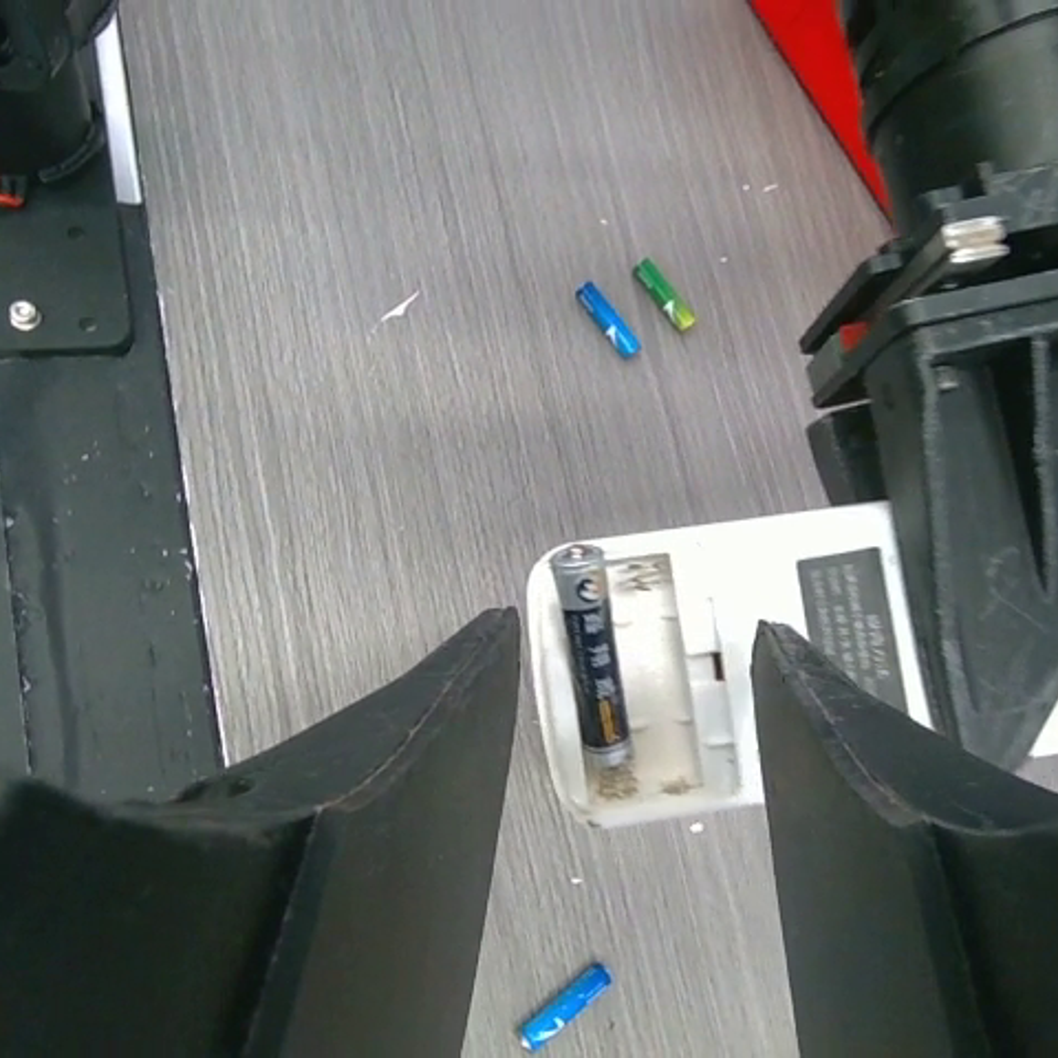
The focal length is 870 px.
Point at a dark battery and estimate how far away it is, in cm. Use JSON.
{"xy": [580, 567], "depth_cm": 15.6}
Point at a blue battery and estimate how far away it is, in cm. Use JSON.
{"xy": [609, 320], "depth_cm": 43.6}
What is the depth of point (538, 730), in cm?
38.1
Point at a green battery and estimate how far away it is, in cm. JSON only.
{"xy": [649, 274], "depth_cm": 45.4}
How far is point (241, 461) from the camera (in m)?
0.358
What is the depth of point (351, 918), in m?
0.066
